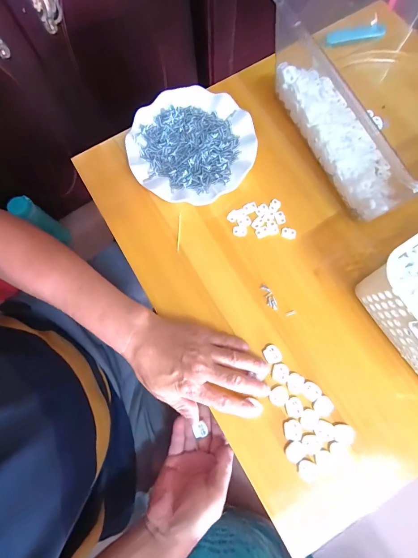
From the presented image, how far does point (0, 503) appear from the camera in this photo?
0.212m

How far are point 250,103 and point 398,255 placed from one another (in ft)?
1.106

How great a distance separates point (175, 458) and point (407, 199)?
0.460 meters

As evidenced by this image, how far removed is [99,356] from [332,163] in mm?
432

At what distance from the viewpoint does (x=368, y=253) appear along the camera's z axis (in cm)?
40.4

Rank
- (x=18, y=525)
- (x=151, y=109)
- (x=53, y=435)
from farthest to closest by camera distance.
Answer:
(x=151, y=109)
(x=53, y=435)
(x=18, y=525)

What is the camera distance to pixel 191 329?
347 millimetres

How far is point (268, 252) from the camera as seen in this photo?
0.405 meters

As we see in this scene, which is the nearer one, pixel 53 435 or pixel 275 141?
pixel 53 435

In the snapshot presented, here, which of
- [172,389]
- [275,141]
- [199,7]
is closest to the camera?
[172,389]

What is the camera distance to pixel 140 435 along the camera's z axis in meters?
0.417

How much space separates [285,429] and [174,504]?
149mm

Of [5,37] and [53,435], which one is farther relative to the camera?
[5,37]

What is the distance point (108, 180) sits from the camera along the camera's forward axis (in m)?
0.426

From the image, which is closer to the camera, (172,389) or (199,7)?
(172,389)

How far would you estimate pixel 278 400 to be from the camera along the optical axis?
1.163ft

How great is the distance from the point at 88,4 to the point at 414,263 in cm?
67.7

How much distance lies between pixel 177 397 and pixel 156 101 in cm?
41.8

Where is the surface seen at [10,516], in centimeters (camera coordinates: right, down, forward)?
(-14.9, 17.8, 21.9)

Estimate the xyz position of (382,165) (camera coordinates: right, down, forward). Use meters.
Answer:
(0.250, -0.162, 0.418)

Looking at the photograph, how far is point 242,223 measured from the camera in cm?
41.2

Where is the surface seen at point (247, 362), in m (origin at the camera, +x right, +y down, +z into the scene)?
(0.045, 0.099, 0.344)

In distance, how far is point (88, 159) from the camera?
1.433 ft
